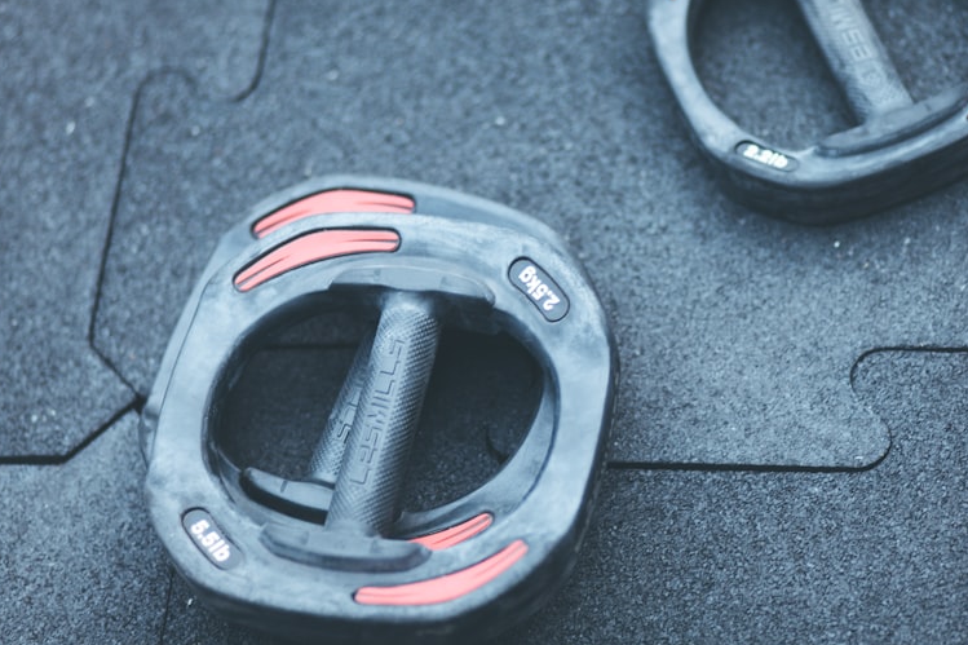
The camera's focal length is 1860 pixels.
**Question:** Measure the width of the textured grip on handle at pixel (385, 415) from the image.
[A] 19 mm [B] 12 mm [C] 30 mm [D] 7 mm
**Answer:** C

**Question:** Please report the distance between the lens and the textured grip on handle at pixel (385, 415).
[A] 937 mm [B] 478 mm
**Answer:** A

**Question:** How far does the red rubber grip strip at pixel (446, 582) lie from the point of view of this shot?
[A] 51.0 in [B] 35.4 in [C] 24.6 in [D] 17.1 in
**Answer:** B

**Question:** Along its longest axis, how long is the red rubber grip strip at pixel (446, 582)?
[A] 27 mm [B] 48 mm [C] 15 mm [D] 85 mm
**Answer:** D

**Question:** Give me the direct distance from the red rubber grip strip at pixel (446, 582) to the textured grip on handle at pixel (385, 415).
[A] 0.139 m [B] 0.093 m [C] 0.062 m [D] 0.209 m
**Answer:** B

